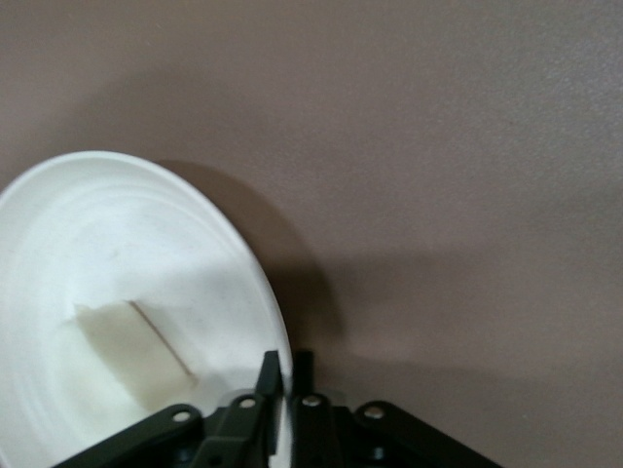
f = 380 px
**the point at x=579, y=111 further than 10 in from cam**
No.

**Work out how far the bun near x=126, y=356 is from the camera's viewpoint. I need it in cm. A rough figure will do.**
Depth: 19 cm.

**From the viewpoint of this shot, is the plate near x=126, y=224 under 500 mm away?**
Yes.

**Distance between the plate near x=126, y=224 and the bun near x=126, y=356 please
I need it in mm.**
Somewhere around 66 mm.

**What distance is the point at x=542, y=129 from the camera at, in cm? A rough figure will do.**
That's 13 cm.

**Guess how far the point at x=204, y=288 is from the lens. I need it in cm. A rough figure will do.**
Somewhere near 18 cm.

